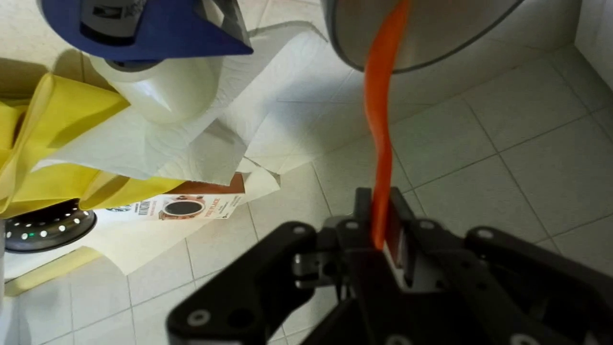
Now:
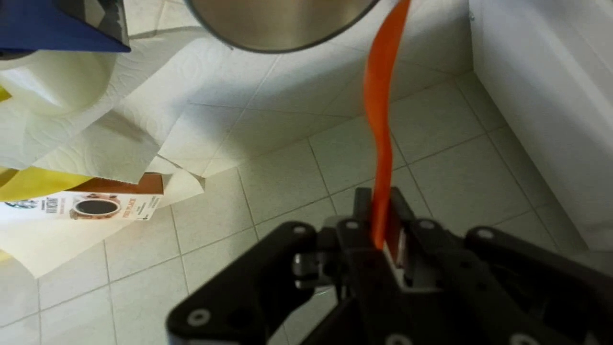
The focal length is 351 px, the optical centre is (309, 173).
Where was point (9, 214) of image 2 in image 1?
[106, 217]
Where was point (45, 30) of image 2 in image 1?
[179, 38]
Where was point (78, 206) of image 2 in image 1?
[167, 207]
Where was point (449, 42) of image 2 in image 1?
[551, 14]
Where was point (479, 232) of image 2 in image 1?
on the gripper
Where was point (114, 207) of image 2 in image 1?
[199, 207]
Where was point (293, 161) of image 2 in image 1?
[370, 154]
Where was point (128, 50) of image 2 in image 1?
[251, 51]
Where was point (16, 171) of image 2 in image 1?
[127, 179]
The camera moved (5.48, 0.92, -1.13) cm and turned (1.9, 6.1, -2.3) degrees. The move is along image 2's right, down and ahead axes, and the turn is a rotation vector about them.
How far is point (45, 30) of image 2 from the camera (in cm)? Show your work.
Match in image 1: (179, 38)
Lens distortion: small
With the camera's turn undone = (179, 38) rotated by (-1.9, -6.1, 2.3) degrees = (142, 39)
Shift in x = 142 - 45 = 97 px
Pixels from centre = 142 - 309 = -167 px
Depth = (focal length × move right - pixels from centre × move ahead) / shift = (351 × 5.48 - (-167) × (-1.13)) / 97 = (1923.48 - 188.71) / 97 = 1734.77 / 97 = 17.9 cm
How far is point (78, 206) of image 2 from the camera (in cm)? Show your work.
Match in image 1: (167, 207)
Lens distortion: small
With the camera's turn undone = (167, 207) rotated by (-1.9, -6.1, 2.3) degrees = (119, 214)
Shift in x = 119 - 78 = 41 px
Pixels from centre = 119 - 309 = -190 px
Depth = (focal length × move right - pixels from centre × move ahead) / shift = (351 × 5.48 - (-190) × (-1.13)) / 41 = (1923.48 - 214.7) / 41 = 1708.78 / 41 = 41.7 cm
